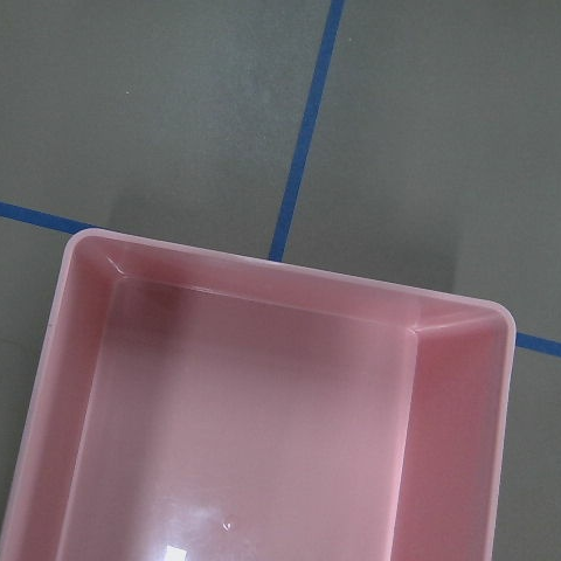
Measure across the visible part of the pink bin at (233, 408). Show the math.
Actual size ≈ 24.4 cm
Edge pixels: (33, 393), (500, 451)
Size in pixels = √((500 - 33)² + (451 - 393)²) = 471 px
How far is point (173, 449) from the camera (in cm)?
36.9
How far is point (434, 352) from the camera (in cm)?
36.2
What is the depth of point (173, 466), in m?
0.37
